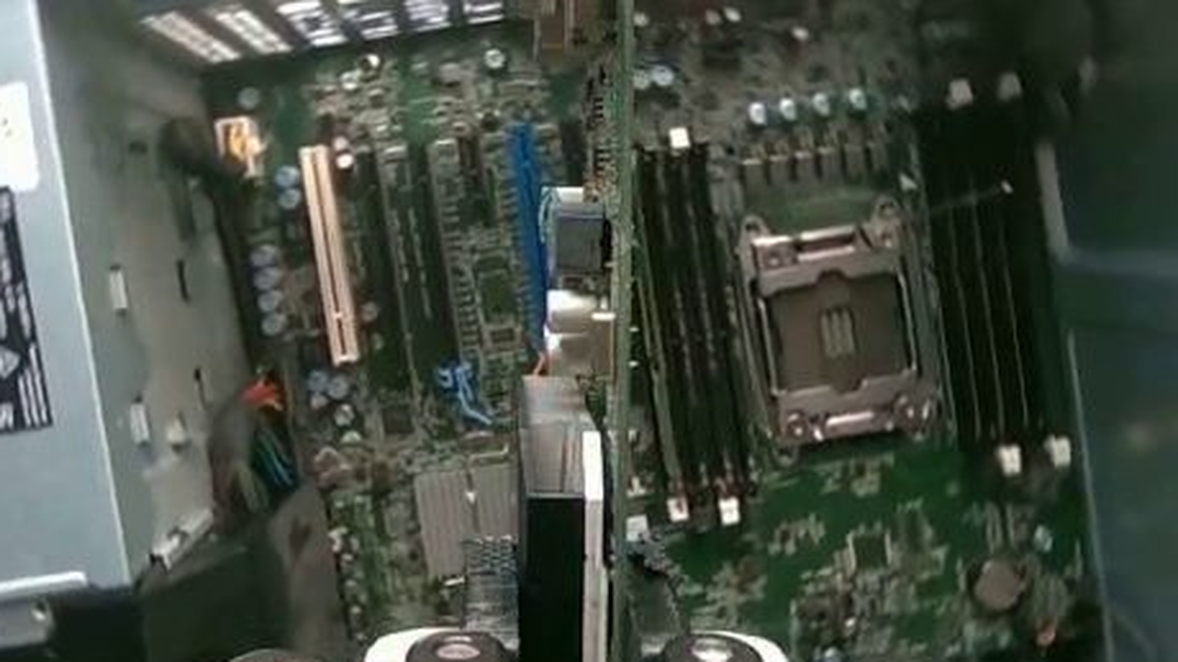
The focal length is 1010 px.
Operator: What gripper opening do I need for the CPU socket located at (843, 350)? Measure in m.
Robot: About 0.067 m.
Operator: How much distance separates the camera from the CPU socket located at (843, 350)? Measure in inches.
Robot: Depth: 16.2 in.
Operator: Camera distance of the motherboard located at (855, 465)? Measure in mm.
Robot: The camera is 414 mm from the motherboard located at (855, 465).
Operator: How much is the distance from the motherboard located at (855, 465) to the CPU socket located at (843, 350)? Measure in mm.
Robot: 48 mm or so.
